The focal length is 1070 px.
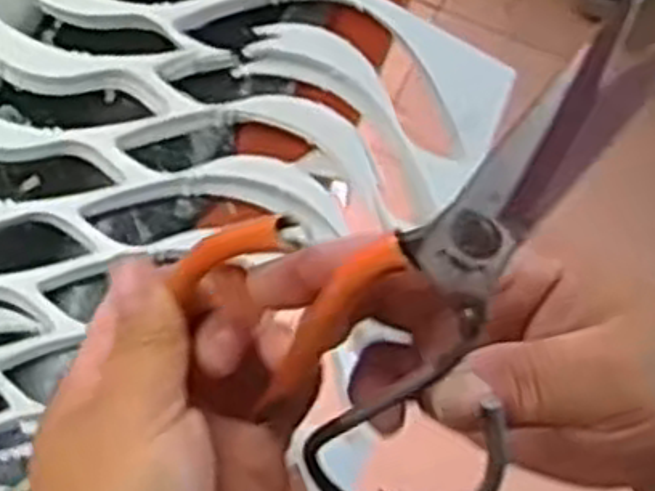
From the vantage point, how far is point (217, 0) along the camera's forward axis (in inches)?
22.99

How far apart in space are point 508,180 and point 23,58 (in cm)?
36.7

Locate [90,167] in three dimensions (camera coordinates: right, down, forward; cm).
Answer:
(-12.6, -4.1, 56.1)

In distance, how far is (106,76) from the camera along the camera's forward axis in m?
0.56

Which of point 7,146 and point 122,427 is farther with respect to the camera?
point 7,146

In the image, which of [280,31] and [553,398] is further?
[280,31]

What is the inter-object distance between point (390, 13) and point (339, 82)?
0.05 meters

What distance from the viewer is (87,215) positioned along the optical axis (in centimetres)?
53.7

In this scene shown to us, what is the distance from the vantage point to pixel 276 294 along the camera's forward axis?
312 mm

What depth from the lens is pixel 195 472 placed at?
0.30 meters

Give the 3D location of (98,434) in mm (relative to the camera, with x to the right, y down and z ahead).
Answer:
(-64, 53, 300)

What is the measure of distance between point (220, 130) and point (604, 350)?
301mm

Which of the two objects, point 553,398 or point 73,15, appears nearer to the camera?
point 553,398

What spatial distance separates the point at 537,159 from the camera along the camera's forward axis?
0.25 metres

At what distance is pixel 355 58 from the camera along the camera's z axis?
0.58 m

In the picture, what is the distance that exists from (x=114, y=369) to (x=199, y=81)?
0.952ft

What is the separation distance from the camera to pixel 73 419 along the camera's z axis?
30.8cm

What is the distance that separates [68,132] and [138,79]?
1.84 inches

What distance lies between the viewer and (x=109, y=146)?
54.8 centimetres

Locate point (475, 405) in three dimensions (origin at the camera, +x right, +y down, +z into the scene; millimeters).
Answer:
(40, 43, 296)

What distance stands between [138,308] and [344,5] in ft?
1.05
